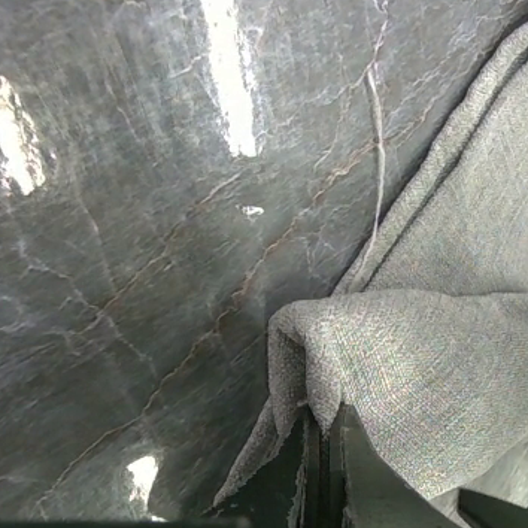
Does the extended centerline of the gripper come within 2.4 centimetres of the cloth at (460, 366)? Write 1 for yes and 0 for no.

0

